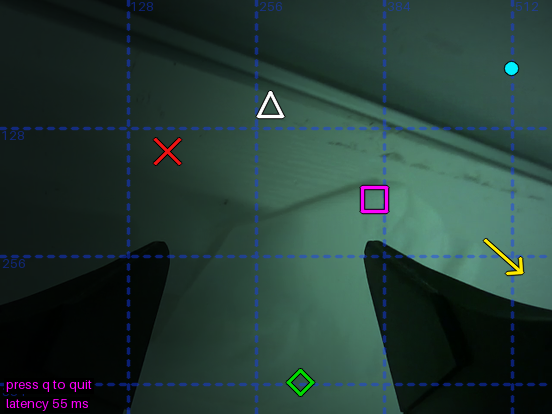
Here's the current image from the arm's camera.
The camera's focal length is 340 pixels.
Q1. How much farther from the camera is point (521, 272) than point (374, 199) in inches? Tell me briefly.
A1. 1.7 inches farther.

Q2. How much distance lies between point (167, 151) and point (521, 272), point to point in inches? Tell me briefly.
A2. Approximately 11.3 inches.

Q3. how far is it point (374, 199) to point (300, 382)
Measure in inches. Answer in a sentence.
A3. I'd say 5.0 inches.

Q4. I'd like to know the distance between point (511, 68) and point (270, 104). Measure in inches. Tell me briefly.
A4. 6.1 inches

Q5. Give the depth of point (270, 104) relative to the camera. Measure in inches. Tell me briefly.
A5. Close to 8.2 inches.

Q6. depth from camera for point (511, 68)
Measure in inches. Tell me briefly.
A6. Depth: 8.3 inches.

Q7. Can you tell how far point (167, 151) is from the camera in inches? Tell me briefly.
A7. Roughly 7.5 inches.

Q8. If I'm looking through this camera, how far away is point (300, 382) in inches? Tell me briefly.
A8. Estimated at 8.3 inches.

